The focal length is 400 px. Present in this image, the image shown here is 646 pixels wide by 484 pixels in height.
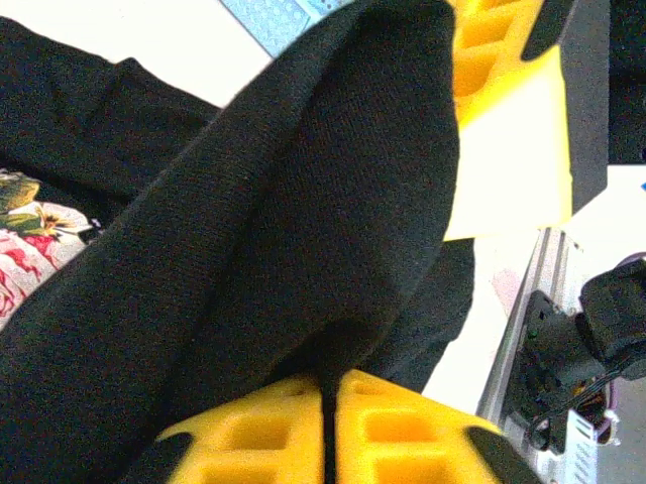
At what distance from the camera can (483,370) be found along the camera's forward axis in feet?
1.278

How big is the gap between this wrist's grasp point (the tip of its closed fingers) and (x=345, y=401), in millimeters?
21

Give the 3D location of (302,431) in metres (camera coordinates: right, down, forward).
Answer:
(-0.003, 0.031, 0.064)

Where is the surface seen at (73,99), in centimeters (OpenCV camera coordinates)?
(-20.4, -11.6, 32.1)

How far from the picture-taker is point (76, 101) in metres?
0.320

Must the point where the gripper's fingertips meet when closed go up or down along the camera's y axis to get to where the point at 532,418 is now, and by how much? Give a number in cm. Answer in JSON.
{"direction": "down", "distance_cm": 13.7}

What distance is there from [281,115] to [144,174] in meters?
0.276

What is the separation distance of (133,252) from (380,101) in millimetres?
47

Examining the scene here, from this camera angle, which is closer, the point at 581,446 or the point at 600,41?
the point at 600,41

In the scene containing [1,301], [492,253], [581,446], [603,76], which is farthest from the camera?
[492,253]

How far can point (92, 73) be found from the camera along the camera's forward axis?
346 mm

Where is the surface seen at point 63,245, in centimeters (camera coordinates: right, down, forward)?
(-14.4, 0.2, 21.7)

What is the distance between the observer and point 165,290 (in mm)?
65

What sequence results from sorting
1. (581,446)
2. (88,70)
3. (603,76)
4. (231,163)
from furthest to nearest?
(581,446) > (88,70) > (603,76) > (231,163)

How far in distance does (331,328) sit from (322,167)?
2.9 cm

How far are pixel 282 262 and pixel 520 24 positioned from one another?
0.061 meters

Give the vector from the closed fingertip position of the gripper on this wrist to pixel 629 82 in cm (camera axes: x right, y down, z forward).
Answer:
(8.0, -7.7, 1.2)

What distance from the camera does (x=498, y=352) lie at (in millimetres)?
415

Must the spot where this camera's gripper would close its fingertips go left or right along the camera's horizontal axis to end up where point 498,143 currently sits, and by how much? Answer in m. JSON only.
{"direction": "right", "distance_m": 0.029}

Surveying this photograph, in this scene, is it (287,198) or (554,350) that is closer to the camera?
(287,198)

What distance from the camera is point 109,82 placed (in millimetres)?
347

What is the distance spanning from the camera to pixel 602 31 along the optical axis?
0.078m

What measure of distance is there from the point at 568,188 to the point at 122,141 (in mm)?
333

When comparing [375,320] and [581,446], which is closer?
[375,320]

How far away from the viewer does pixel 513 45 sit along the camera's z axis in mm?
70

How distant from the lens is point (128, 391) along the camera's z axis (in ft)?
0.223

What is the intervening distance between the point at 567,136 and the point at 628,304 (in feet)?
1.177
